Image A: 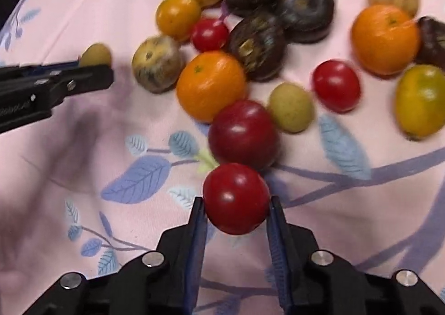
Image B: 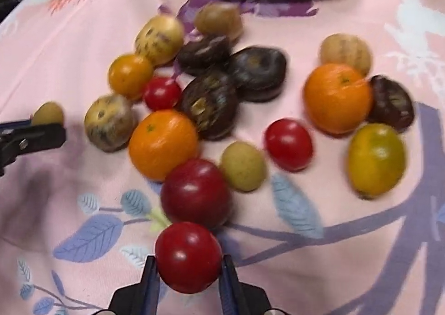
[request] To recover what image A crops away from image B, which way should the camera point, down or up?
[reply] up
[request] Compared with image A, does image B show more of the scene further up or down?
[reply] up
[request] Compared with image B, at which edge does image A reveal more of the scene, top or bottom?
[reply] bottom
